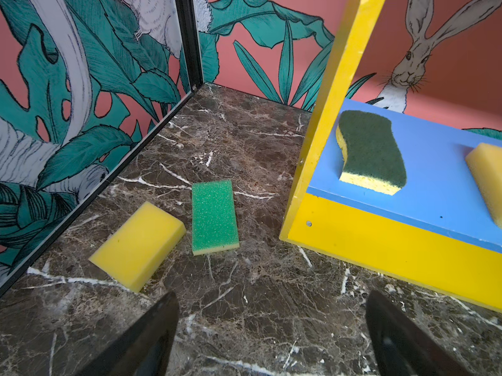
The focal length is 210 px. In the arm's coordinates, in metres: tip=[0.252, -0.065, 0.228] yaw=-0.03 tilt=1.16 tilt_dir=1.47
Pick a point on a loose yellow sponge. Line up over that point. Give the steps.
Loose yellow sponge: at (138, 242)
Spot straight below the gripper: (241, 344)
Error right in the picture ≈ -0.149 m
Error up in the picture ≈ 0.106 m
Picture right, in the arm's axes = (cos(yaw), sin(yaw)) = (cos(-0.03), sin(-0.03)) = (1.000, -0.030)
Picture up, in the arm's axes = (-sin(yaw), cos(yaw)) = (0.030, 1.000)
Move = error right * picture right + error up * picture up = -0.149 * (1.000, -0.030) + 0.106 * (0.030, 1.000) = (-0.146, 0.110) m
Target = tip + move = (0.252, -0.065) + (-0.146, 0.110) = (0.106, 0.045) m
Length of the move = sqrt((-0.146)^2 + 0.110^2) = 0.183 m
Lined up before the move (within 0.02 m)? 0.183 >= 0.02, so no
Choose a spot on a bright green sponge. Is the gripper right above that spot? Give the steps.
Bright green sponge: at (214, 216)
Spot straight below the gripper: (241, 344)
Error right in the picture ≈ -0.055 m
Error up in the picture ≈ 0.156 m
Picture right, in the arm's axes = (cos(yaw), sin(yaw)) = (cos(-0.03), sin(-0.03)) = (1.000, -0.030)
Picture up, in the arm's axes = (-sin(yaw), cos(yaw)) = (0.030, 1.000)
Move = error right * picture right + error up * picture up = -0.055 * (1.000, -0.030) + 0.156 * (0.030, 1.000) = (-0.050, 0.158) m
Target = tip + move = (0.252, -0.065) + (-0.050, 0.158) = (0.202, 0.093) m
Length of the move = sqrt((-0.050)^2 + 0.158^2) = 0.166 m
Lined up (within 0.02 m)? 0.166 >= 0.02, so no
